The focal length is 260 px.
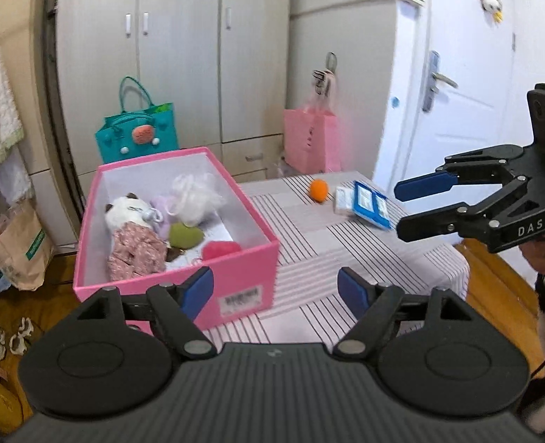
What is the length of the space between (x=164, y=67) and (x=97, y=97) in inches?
11.97

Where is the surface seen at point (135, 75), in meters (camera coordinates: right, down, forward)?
(-0.554, -0.580, 0.832)

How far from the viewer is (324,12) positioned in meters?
0.806

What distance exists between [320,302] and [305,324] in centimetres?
4.1

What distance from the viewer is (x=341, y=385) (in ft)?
0.161

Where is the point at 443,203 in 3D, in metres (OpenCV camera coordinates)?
(0.832, -0.078, 1.081)

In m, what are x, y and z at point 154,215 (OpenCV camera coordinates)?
(-0.184, -0.009, 0.382)

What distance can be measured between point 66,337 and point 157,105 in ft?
3.669

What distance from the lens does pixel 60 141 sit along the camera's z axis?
2.743ft

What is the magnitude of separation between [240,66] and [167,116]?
1.459 feet

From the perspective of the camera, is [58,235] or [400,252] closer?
[400,252]

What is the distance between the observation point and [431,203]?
1038 millimetres

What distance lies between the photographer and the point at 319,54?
931 mm

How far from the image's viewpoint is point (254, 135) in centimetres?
126.7

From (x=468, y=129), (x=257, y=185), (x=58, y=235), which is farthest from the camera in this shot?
(x=58, y=235)

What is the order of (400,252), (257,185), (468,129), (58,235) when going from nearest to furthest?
(400,252), (257,185), (468,129), (58,235)

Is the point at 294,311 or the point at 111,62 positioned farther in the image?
the point at 111,62

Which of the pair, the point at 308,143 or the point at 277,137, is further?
the point at 277,137

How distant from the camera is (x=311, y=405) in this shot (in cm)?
4.4

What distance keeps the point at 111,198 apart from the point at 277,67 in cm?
104.6

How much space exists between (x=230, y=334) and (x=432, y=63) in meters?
0.943

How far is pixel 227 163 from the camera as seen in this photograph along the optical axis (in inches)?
50.39

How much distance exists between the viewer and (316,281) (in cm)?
36.5
